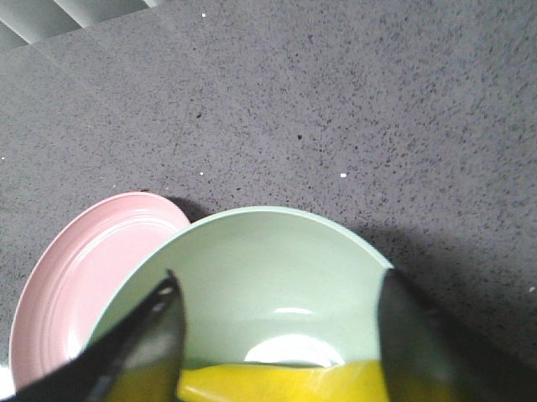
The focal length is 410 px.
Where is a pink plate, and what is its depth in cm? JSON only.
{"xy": [85, 277], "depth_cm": 39.5}
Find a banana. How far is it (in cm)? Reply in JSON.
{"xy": [285, 381], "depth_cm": 23.0}
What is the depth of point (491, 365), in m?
0.068
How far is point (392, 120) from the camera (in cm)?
32.6
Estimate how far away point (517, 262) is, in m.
0.242
